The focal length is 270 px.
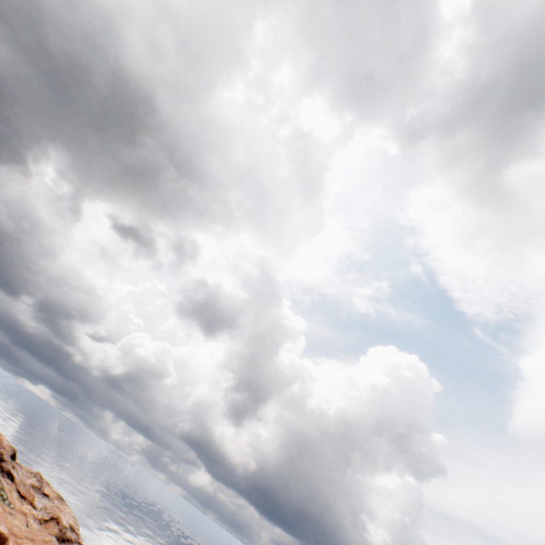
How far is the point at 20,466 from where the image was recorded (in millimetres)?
39500

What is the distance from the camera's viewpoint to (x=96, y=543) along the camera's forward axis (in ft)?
245

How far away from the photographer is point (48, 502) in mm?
40156

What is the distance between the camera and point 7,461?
3722 centimetres

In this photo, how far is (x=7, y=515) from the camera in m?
31.7

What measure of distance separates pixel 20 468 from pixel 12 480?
2.59 m

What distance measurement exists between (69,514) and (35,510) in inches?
277

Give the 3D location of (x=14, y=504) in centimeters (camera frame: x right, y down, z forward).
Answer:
(-3293, 2957, 3472)

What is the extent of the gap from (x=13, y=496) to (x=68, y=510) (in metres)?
11.2

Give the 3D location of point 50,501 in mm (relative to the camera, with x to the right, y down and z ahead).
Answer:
(-32970, 34109, 40500)

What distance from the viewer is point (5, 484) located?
117 feet

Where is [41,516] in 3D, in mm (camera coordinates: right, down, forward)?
(-31710, 33462, 37375)

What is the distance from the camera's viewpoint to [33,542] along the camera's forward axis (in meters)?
30.3

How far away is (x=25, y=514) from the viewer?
114ft
